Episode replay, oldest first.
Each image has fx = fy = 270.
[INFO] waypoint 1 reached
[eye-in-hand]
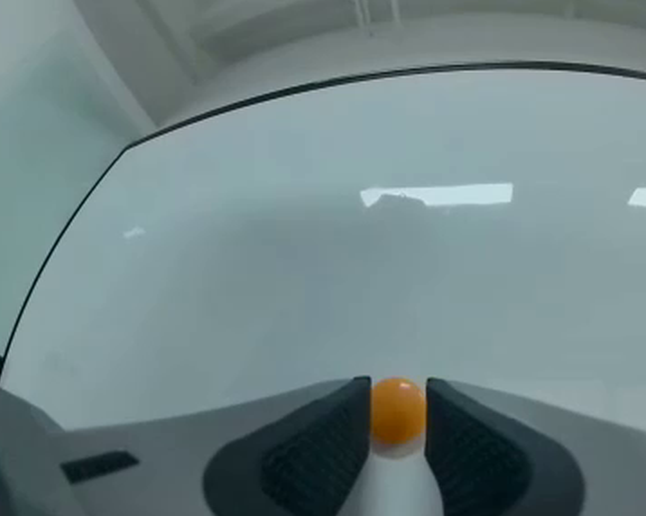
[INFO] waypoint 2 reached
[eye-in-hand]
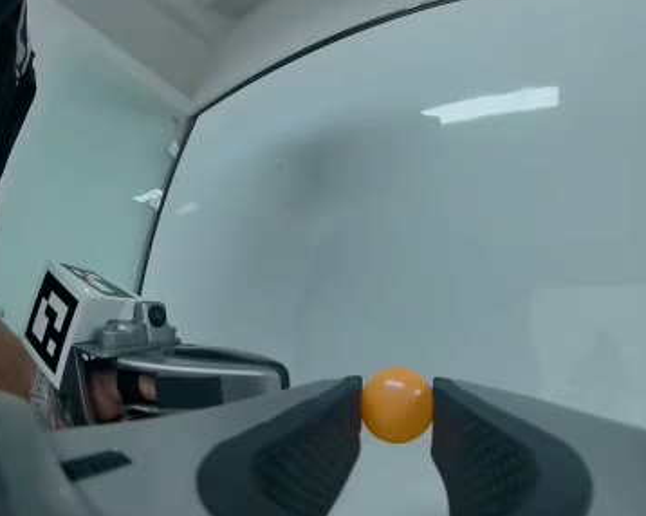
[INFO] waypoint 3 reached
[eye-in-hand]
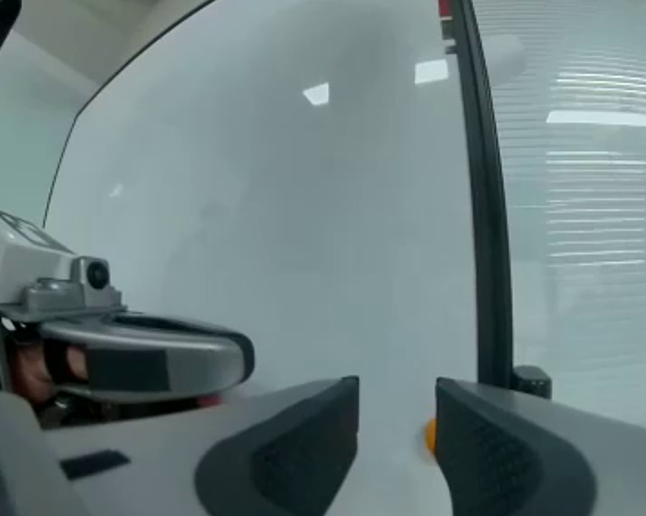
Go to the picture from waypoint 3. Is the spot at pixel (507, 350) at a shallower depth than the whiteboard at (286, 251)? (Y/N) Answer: Y.
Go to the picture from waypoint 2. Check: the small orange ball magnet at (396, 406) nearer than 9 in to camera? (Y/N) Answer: Y.
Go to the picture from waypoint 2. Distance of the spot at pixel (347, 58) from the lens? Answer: From where the picture was taken, the spot at pixel (347, 58) is about 14.2 in away.
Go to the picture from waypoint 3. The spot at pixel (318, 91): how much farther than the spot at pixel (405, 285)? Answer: Seen from the camera, the spot at pixel (318, 91) lies further off than the spot at pixel (405, 285) by about 2.4 in.
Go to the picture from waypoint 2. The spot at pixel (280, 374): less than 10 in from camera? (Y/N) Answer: Y.
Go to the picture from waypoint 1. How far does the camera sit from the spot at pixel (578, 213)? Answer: The spot at pixel (578, 213) lies at roughly 5.0 in from the camera.
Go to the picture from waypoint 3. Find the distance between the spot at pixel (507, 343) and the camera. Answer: The camera's distance to the spot at pixel (507, 343) comes out to 5.0 in.
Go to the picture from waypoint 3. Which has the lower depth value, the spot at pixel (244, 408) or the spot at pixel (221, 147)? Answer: Between the spot at pixel (244, 408) and the spot at pixel (221, 147), the lens is nearest to the spot at pixel (244, 408).
